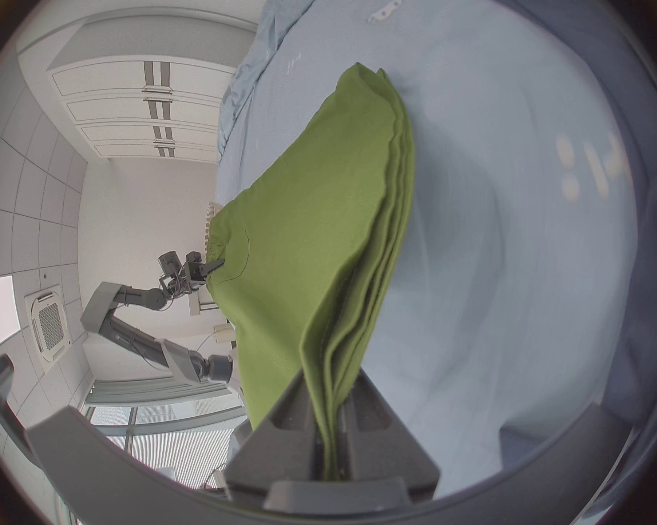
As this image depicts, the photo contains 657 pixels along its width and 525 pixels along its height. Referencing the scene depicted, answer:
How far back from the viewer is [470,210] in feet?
0.288

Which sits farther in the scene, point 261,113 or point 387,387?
point 261,113

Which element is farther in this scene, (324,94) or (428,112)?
(324,94)

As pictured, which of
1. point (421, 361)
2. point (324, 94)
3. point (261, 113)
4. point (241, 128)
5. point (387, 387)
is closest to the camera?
point (421, 361)

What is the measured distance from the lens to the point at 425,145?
0.104 meters

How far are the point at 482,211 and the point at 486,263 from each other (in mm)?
28

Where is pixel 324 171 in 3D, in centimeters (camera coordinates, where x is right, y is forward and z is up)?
(-0.3, 14.9, 7.7)

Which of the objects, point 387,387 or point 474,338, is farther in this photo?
point 387,387

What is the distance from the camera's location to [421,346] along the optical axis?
0.113m

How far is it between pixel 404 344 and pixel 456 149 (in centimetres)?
13.1

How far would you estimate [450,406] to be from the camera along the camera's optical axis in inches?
3.63

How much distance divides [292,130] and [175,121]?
188.2 cm

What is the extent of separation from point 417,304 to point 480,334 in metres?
0.043

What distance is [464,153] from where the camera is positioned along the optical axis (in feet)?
0.281

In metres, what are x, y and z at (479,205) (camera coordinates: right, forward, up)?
(0.082, 0.083, 0.030)

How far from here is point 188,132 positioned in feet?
4.430

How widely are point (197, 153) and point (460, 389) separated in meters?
2.760

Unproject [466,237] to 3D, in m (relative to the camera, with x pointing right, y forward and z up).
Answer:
(0.077, 0.091, 0.014)

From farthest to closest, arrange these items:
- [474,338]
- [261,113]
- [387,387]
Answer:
[261,113] → [387,387] → [474,338]

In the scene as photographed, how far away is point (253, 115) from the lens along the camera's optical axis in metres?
0.447

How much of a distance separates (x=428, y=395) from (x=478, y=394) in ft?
0.117

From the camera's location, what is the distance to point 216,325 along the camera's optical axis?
117.26 inches

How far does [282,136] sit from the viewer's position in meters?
0.279
